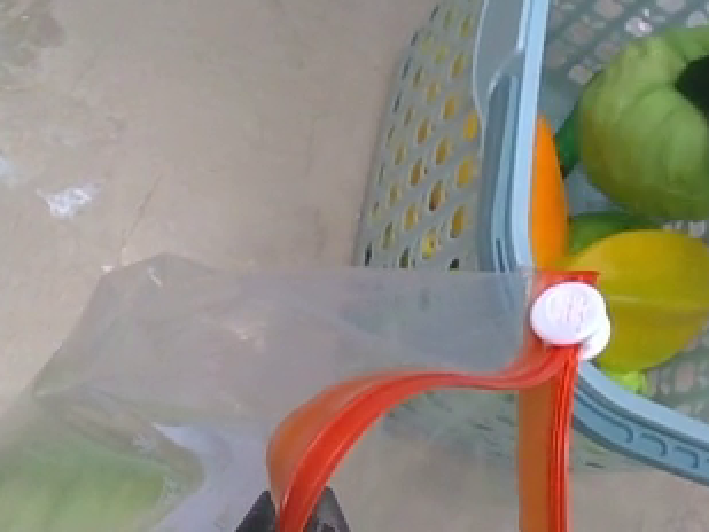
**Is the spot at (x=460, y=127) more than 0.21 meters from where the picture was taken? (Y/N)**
Y

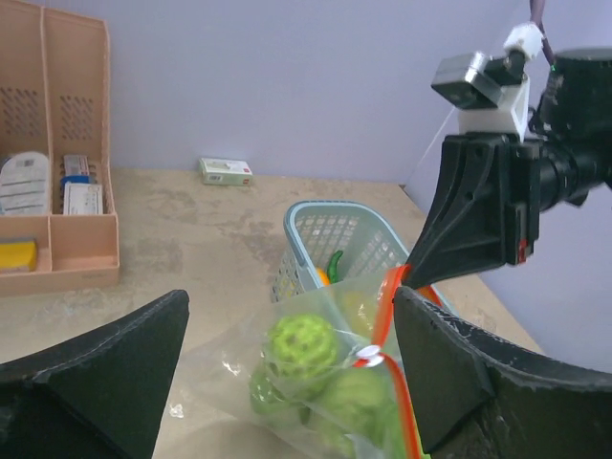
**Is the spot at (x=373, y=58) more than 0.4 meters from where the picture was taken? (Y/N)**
Y

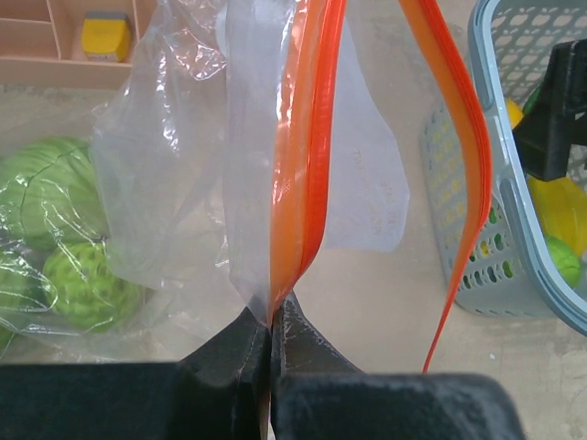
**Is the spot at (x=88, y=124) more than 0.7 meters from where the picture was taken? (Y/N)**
N

